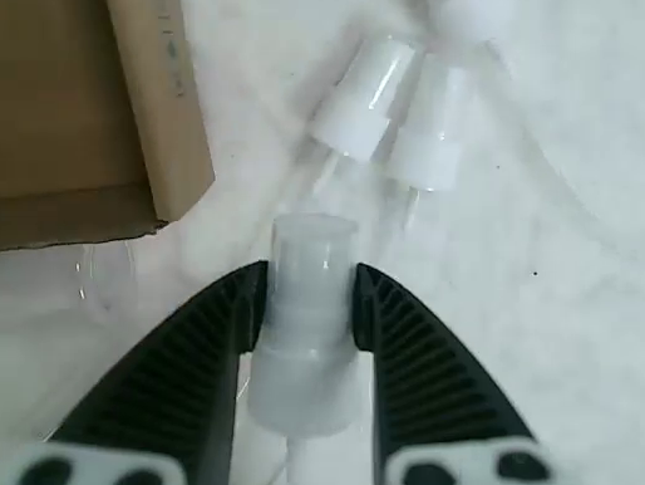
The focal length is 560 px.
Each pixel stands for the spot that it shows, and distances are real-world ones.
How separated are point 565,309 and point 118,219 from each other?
162mm

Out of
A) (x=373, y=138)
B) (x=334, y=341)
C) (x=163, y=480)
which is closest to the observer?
(x=163, y=480)

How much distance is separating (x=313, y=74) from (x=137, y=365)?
0.12 metres

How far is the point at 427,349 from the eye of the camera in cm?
10.7

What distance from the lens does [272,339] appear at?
0.14 metres

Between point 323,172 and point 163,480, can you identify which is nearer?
point 163,480

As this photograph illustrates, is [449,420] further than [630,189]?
No

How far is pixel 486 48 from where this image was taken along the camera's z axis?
0.607ft

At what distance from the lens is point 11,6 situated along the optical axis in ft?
0.61

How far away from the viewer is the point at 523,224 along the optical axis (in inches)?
8.04

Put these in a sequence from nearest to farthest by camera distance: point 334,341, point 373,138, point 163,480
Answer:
point 163,480 → point 334,341 → point 373,138

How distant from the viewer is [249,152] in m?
0.20

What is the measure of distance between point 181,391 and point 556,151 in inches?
6.11

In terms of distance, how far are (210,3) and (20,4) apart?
63 mm

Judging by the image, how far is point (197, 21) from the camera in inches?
7.33

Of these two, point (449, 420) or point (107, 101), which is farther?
point (107, 101)

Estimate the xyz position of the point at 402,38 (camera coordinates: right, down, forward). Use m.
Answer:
(0.026, -0.067, 0.183)

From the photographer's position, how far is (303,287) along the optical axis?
133 mm

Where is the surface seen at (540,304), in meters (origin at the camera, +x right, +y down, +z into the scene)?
(0.082, 0.023, 0.215)

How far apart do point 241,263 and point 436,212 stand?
2.96 inches

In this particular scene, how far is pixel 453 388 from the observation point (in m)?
0.10

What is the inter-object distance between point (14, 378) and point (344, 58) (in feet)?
0.61

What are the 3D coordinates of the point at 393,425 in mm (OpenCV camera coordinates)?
(11, 28, 89)
